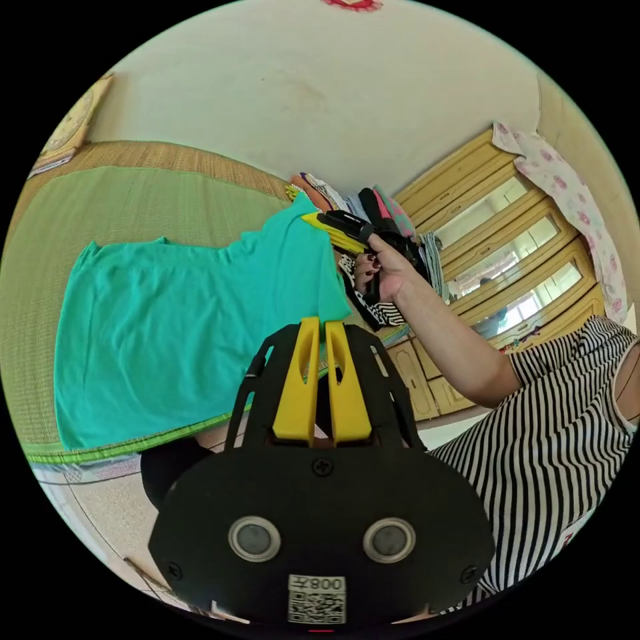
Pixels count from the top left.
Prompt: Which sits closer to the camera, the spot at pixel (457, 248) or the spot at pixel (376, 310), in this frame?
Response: The spot at pixel (376, 310) is closest.

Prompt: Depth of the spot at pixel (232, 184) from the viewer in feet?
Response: 2.1 feet.

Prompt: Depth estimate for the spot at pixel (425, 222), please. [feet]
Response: The spot at pixel (425, 222) sits about 4.7 feet away.

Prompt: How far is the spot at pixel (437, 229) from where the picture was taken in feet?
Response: About 4.5 feet.

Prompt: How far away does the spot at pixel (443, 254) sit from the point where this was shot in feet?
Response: The depth is 4.7 feet.

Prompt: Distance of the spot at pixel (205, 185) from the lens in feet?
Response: It's about 1.7 feet away.

